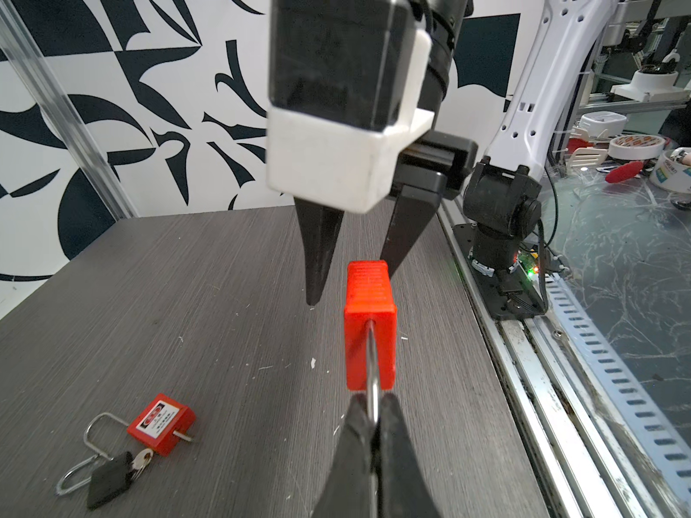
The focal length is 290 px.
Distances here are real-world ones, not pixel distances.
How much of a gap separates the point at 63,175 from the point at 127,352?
448 mm

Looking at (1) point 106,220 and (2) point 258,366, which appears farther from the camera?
(1) point 106,220

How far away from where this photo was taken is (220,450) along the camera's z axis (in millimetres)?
303

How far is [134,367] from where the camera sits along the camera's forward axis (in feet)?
1.293

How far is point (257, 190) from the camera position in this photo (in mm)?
718

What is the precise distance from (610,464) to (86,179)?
96.1cm

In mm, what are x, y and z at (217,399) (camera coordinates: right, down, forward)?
(-141, 146, 344)

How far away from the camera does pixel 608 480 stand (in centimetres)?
23.1

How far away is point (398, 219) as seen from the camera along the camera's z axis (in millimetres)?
143

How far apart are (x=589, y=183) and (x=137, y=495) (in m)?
0.825

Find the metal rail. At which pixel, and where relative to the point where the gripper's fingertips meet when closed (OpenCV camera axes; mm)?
(529, 359), offset (203, 60, 221)

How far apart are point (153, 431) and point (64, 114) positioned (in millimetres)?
641

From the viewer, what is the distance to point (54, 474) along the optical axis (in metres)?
0.314

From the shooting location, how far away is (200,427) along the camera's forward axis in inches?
12.73

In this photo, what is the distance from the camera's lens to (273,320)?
1.371 ft

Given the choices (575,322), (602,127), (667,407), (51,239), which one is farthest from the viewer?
(602,127)

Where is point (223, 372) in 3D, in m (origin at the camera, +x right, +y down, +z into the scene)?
(-0.144, 0.126, 0.368)
